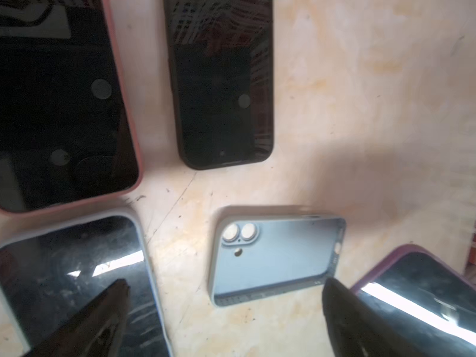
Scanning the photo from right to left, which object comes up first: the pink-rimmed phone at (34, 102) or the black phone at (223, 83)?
The black phone.
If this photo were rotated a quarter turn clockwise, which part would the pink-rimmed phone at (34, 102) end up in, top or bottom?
Top.
